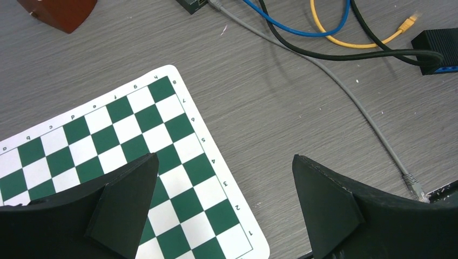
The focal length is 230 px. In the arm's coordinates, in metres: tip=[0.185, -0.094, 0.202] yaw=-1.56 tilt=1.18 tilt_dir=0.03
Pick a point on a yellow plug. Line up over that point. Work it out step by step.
Yellow plug: at (411, 20)
Spot straight below the gripper: (232, 183)
Offset right in the image ≈ 0.307 m
Offset up in the image ≈ 0.269 m
Image right, in the arm's axes = (cos(yaw), sin(yaw)) = (cos(-1.56), sin(-1.56)) = (0.011, -1.000)
Image up, in the arm's axes = (-sin(yaw), cos(yaw)) = (1.000, 0.011)
Move = offset right × image right + offset up × image up = 0.307 × (0.011, -1.000) + 0.269 × (1.000, 0.011) = (0.272, -0.304) m
Target = tip + move = (0.185, -0.094) + (0.272, -0.304) = (0.457, -0.398) m
Distance to move = √(0.272² + (-0.304)²) = 0.408 m
Lined up before the move (within 0.02 m)? 0.408 ≥ 0.02, so no
